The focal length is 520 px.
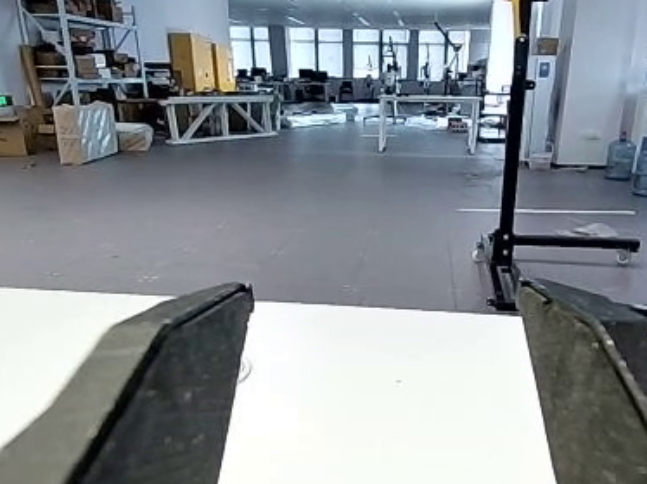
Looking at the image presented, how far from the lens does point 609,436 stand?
0.202ft

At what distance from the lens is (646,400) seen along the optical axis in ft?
0.187

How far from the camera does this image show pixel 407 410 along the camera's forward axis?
13.60 inches

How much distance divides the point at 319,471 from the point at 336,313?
0.662 ft

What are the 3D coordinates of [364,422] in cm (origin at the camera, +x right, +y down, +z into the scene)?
(2.7, 11.8, 33.6)

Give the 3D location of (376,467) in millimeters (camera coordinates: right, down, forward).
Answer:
(31, 131, 297)

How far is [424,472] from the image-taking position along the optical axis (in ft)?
0.951

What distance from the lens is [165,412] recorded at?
69 mm

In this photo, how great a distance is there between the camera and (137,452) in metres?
0.063

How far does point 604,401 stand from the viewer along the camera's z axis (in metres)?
0.063

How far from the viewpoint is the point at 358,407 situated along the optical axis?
1.156ft

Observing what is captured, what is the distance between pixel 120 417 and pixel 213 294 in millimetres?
32

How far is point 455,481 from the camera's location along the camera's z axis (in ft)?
0.926

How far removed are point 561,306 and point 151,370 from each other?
59 millimetres

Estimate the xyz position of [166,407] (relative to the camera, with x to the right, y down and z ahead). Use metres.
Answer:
(-0.020, 0.022, 0.070)
